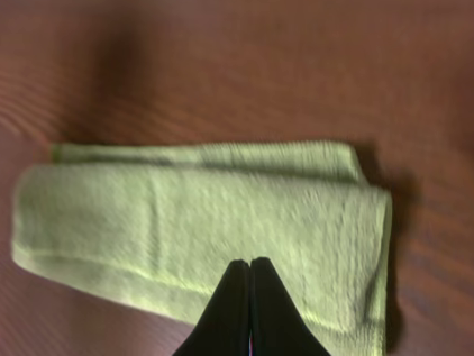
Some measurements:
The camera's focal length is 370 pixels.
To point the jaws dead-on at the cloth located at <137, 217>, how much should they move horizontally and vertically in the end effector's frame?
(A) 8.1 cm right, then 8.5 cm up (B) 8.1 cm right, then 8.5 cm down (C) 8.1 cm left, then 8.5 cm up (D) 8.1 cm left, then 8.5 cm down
(D) 8.1 cm left, then 8.5 cm down
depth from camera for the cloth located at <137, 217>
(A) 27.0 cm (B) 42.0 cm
(A) 27.0 cm
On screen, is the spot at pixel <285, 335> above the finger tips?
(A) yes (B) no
(B) no
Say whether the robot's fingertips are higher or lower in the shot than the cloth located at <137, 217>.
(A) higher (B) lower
(B) lower
